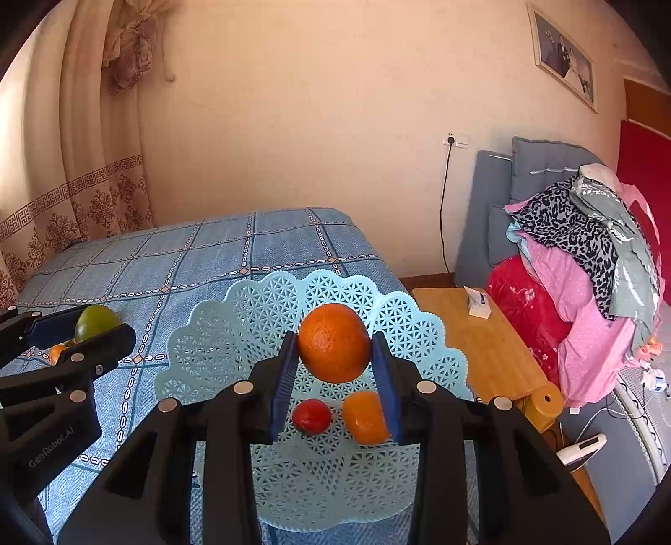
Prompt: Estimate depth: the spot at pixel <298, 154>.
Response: 41.6 in

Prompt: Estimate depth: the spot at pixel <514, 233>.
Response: 41.5 in

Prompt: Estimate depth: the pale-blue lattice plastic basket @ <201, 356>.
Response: 7.0 in

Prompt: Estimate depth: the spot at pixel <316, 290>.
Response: 9.9 in

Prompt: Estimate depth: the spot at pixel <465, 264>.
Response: 56.3 in

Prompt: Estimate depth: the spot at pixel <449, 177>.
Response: 48.1 in

